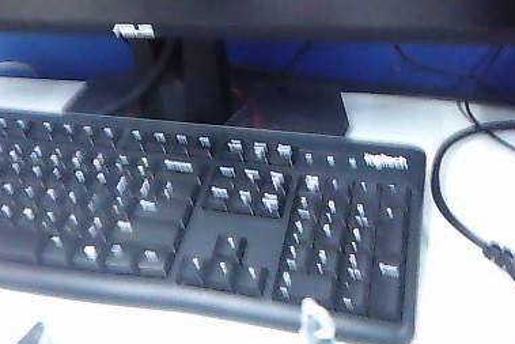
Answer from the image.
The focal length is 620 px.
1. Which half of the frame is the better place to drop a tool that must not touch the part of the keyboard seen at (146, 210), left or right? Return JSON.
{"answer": "right"}
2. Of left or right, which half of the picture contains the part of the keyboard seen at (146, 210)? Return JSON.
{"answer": "left"}
